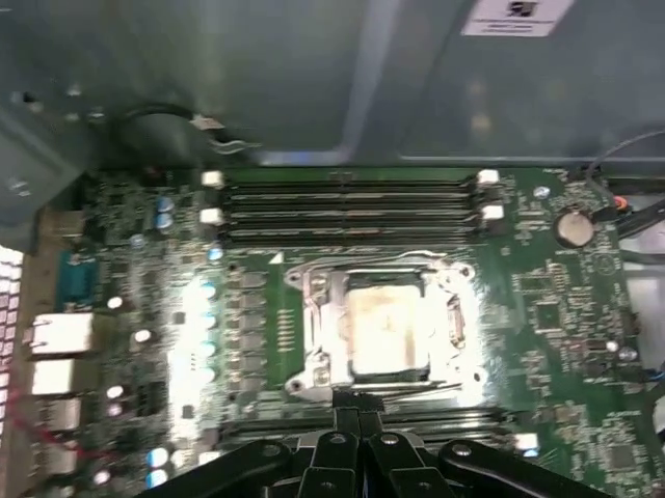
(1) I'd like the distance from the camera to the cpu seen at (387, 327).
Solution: 21 centimeters
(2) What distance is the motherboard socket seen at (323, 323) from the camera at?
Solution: 21 centimeters
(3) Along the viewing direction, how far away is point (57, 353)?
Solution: 18 centimeters
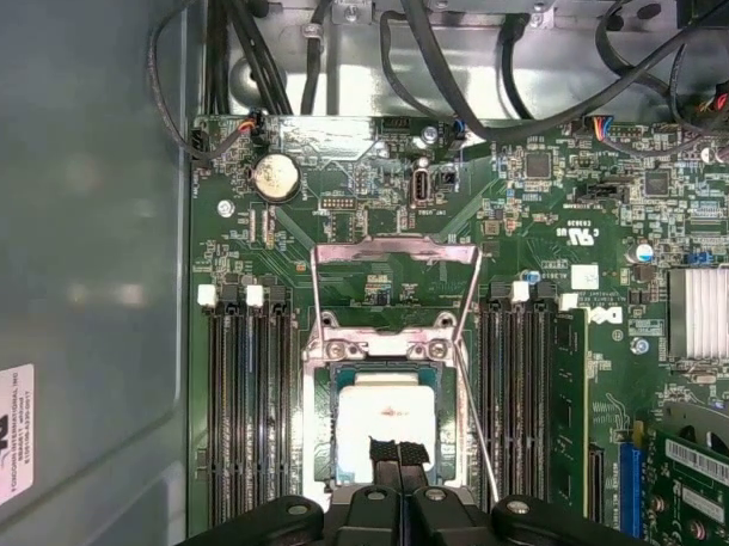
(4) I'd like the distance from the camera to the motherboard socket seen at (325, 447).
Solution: 22 centimeters
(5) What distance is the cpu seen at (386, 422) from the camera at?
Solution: 21 centimeters
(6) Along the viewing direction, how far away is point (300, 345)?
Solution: 22 centimeters
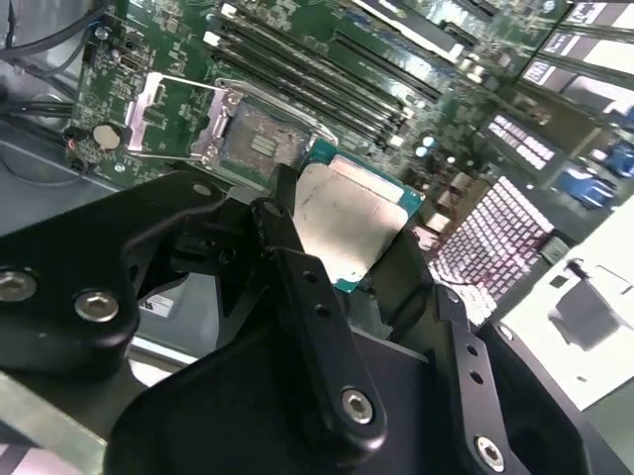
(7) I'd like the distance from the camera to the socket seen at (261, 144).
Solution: 31 centimeters
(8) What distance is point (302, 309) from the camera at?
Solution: 8 centimeters
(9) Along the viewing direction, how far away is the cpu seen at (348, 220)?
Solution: 15 centimeters
